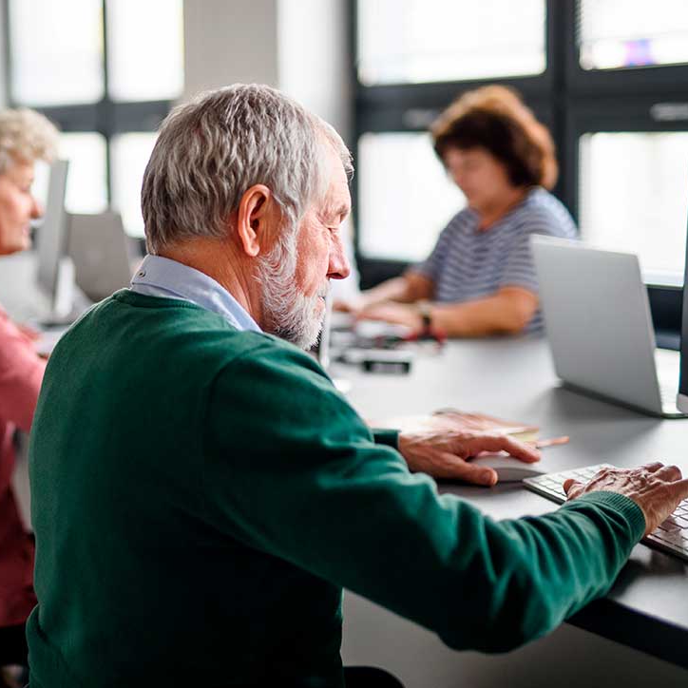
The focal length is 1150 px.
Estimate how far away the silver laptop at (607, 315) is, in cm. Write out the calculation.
Opposite edges: (533, 237), (685, 417)
Real size: about 41.3 cm
Size in pixels = sqrt((685 - 533)^2 + (417 - 237)^2) = 236 px
Distance from the camera = focal length * real size / size in pixels = 1150 * 41.3 / 236 = 201.2 cm
